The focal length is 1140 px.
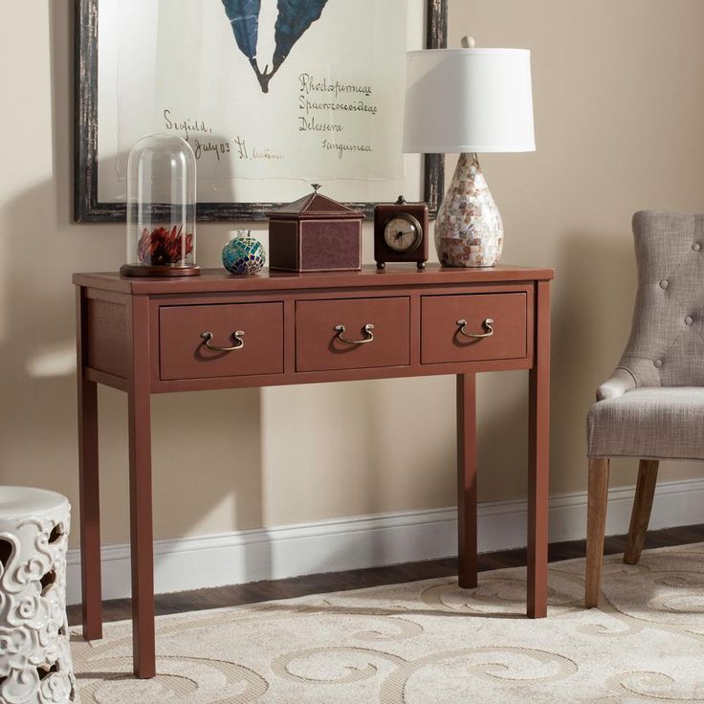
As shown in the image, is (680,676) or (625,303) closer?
(680,676)

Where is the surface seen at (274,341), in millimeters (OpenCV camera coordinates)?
(-163, -23, 2387)

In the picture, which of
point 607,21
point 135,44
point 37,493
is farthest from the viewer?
point 607,21

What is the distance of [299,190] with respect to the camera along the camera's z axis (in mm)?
2916

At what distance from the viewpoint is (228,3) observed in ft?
9.11

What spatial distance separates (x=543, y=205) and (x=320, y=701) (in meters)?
1.67

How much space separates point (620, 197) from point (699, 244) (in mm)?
353

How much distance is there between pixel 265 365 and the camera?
2.39 meters

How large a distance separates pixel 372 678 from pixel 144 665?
0.47 meters

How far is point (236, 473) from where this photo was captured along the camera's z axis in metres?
2.97

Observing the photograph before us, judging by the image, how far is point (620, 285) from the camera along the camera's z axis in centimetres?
345

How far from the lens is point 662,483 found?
3.59m

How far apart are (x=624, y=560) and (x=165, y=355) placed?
154 cm

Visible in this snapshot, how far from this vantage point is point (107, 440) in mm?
2812

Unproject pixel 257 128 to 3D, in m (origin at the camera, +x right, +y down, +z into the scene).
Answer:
(-0.24, -0.56, 2.85)

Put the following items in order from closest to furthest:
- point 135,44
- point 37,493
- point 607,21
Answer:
point 37,493 < point 135,44 < point 607,21

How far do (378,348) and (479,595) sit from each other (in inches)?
30.4

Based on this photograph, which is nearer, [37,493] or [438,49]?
[37,493]

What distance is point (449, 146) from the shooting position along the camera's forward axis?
2.63 m

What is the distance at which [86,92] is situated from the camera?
2641 mm

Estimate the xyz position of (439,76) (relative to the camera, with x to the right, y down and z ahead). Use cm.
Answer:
(20, -64, 264)

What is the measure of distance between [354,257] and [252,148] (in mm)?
477

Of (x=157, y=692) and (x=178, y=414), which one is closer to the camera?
(x=157, y=692)
